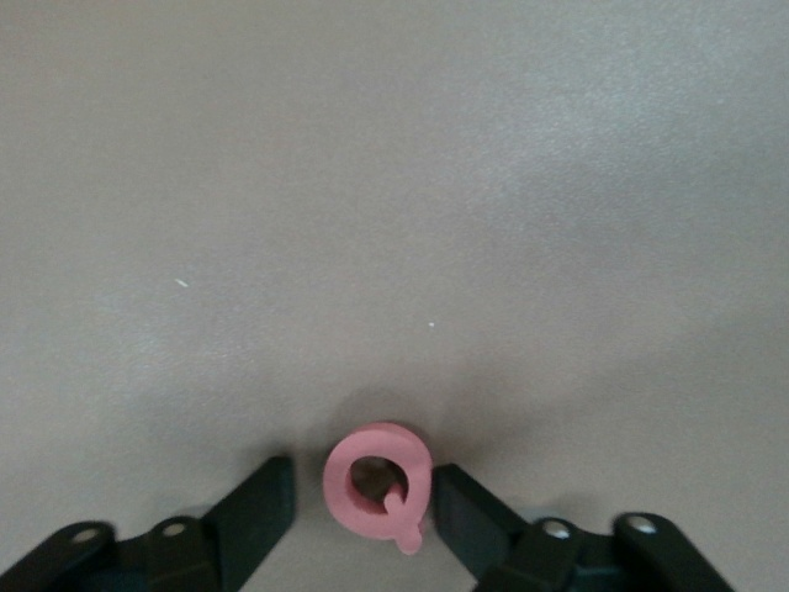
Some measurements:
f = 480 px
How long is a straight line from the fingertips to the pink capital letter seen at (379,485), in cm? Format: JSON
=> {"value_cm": 1.6}
